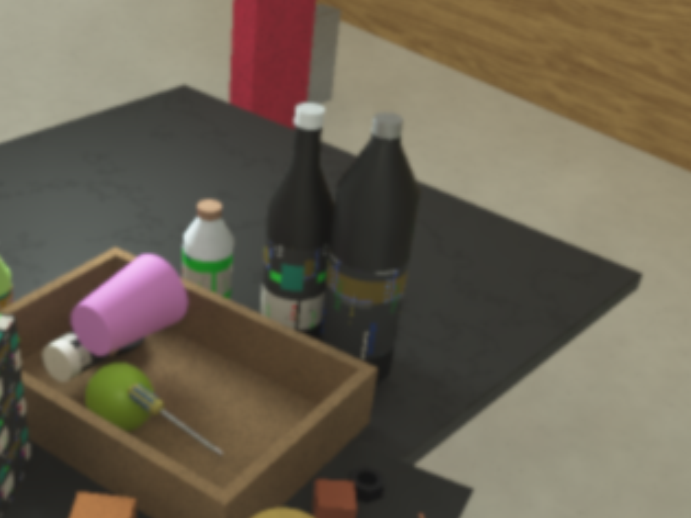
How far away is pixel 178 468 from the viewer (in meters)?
0.85

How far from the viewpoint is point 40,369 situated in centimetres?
106.0

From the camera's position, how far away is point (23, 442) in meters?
0.90

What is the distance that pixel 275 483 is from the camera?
0.90 meters

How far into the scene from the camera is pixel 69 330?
1127 mm

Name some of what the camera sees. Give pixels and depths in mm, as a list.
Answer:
- cup (130, 306): 990 mm
- cube (334, 505): 887 mm

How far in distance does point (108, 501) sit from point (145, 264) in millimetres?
289

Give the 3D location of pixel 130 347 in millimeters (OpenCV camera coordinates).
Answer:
(-248, 103, 1081)

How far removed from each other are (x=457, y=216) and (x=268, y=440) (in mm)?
612

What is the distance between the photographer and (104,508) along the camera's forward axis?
835mm

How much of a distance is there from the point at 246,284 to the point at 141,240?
0.18 meters

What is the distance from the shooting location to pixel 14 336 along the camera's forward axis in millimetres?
840

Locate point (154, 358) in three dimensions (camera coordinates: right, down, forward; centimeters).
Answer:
(-22.4, 11.7, 110.2)

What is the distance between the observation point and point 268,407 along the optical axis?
3.448ft
